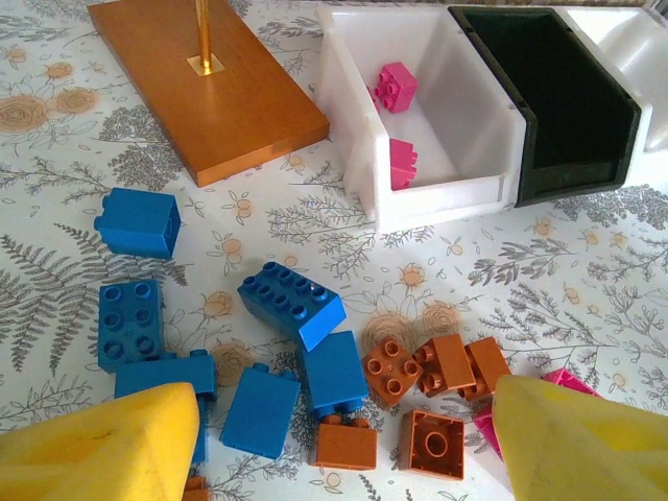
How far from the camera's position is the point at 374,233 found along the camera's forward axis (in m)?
0.316

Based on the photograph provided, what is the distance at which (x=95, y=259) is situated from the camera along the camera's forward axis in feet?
0.868

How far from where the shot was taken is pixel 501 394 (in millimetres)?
90

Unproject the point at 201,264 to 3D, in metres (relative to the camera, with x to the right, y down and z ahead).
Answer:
(-0.092, 0.009, 0.277)

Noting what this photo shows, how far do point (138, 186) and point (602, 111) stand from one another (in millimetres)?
389

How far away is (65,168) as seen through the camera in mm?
293

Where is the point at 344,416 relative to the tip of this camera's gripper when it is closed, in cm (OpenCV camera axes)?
(0.2, 6.2, 14.3)

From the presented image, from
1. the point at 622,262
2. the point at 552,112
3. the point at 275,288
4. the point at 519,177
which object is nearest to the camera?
the point at 275,288

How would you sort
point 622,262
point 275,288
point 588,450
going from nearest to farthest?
point 588,450 < point 275,288 < point 622,262

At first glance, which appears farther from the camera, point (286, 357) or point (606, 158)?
point (606, 158)

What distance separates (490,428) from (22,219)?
333 millimetres

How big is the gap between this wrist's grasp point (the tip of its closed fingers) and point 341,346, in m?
0.143

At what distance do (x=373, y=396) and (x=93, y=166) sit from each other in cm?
25.8

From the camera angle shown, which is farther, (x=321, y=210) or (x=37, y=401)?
(x=321, y=210)

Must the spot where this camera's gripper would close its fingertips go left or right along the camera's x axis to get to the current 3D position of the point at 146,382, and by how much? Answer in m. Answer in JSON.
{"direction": "left", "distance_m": 0.099}

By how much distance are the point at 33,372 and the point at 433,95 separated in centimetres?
36.9

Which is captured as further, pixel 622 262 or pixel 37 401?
pixel 622 262

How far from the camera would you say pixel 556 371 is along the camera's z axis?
26.8cm

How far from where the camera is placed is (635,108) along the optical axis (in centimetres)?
33.0

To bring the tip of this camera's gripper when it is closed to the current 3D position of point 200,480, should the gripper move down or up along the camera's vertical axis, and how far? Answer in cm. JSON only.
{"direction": "down", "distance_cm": 8.2}

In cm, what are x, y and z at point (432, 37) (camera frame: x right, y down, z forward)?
(8.5, -19.1, 35.9)

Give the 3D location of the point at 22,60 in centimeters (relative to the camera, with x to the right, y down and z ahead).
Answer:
(-26.2, -15.9, 33.5)

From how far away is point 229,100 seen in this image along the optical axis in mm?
333

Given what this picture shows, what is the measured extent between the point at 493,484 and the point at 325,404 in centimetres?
11.9

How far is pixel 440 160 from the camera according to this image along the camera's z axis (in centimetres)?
36.7

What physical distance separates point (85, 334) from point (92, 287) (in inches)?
1.21

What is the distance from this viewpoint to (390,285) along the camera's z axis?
11.68 inches
